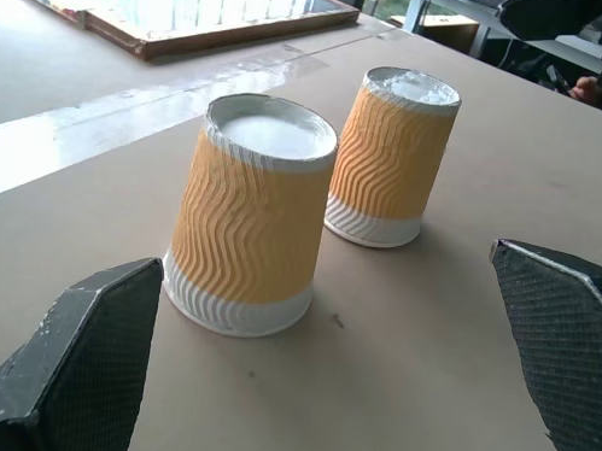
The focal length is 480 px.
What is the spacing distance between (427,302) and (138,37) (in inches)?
13.28

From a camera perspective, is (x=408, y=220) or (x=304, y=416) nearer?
(x=304, y=416)

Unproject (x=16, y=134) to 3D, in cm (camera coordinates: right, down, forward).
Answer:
(-17.2, -5.5, 28.2)

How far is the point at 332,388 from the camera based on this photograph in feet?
0.634

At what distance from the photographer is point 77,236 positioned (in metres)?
0.226

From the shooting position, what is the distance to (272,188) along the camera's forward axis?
17.4cm

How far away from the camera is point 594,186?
0.430 m

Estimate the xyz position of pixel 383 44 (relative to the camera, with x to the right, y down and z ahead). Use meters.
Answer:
(0.109, -0.241, 0.643)

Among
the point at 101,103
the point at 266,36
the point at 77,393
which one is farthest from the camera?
the point at 266,36

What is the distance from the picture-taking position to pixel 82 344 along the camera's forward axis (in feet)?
0.213

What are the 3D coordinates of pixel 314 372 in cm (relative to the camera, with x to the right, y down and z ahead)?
(0.6, 6.2, 19.8)

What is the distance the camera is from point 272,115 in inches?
7.67

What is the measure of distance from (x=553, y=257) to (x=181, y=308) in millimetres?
159

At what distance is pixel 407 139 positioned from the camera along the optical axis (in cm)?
25.2

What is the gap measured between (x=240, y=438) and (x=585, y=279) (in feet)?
0.437

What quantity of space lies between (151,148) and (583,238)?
1.015 ft

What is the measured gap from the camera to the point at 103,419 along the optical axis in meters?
0.069

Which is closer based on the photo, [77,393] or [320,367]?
[77,393]

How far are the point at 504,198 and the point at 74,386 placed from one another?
1.191 ft

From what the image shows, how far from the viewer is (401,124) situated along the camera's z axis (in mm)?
249

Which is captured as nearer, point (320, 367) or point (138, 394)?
point (138, 394)

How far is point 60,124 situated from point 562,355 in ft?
1.023

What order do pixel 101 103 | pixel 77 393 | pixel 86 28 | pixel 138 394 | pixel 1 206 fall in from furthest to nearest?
pixel 86 28 → pixel 101 103 → pixel 1 206 → pixel 138 394 → pixel 77 393
